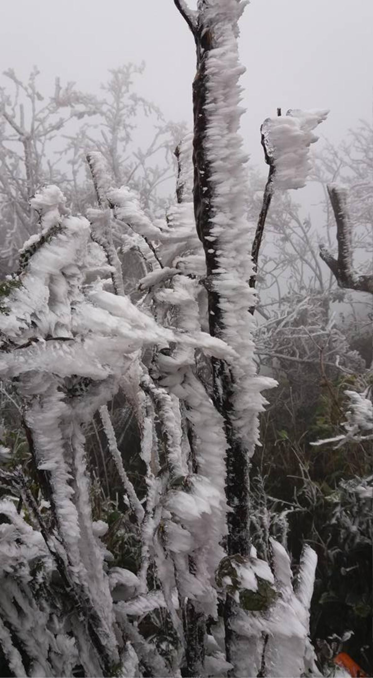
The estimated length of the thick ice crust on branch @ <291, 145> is 12.0 cm.
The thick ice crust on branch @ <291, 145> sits 71.2 cm from the camera.
